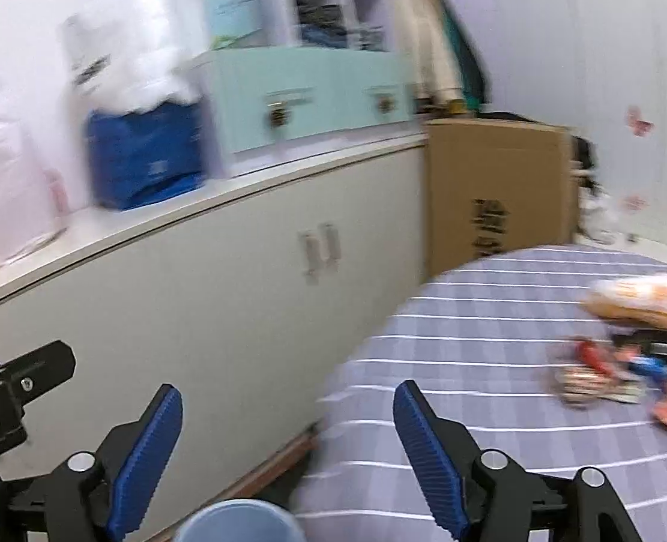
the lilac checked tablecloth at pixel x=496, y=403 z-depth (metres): 0.236
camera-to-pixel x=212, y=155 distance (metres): 0.776
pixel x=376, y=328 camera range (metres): 1.147
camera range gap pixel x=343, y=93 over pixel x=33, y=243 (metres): 0.444
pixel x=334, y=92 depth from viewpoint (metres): 0.925
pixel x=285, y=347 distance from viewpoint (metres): 0.860
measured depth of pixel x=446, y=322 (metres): 0.335
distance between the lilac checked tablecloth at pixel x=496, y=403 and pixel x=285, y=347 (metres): 0.672
